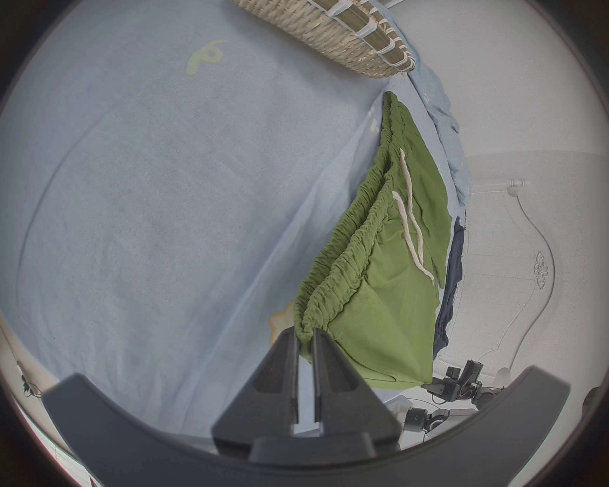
Q: From the camera's viewpoint, is the point at (x=216, y=178) closer in than the point at (x=313, y=129)? Write 1 for yes and 0 for no.
A: 1
Q: What distance separates the point at (x=198, y=199) from the camera (inches)? A rough figure will do.
A: About 3 inches.
Q: Let me know the depth of the point at (x=301, y=235). Report lengths in inches. A rough figure will do.
A: About 5 inches.
Q: What distance is the point at (x=341, y=252) from the camera at (inches)? A rough figure will do.
A: About 5 inches.
Q: What's the camera depth reading for the point at (x=243, y=119) (inches)? A rough figure will do.
A: About 4 inches.
Q: From the camera's point of view, is the point at (x=246, y=337) more than 3 inches away? Write 1 for yes and 0 for no.
A: 1
Q: Work out how far the point at (x=246, y=337) is from the point at (x=301, y=235). Report lengths in inches. A rough figure will do.
A: About 3 inches.
